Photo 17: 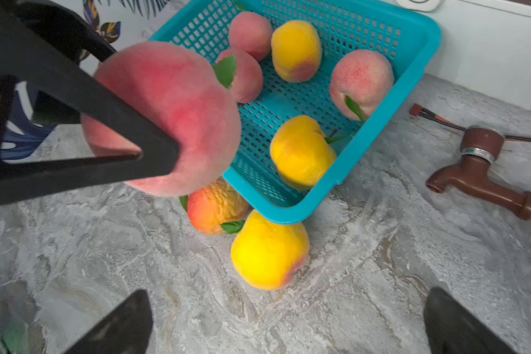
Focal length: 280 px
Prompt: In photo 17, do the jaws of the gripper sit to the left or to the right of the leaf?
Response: left

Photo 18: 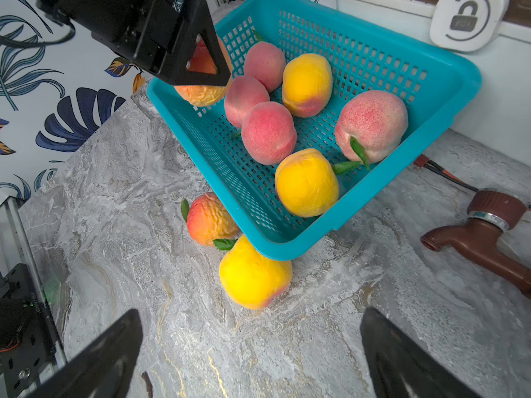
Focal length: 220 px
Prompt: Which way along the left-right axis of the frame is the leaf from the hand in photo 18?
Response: right

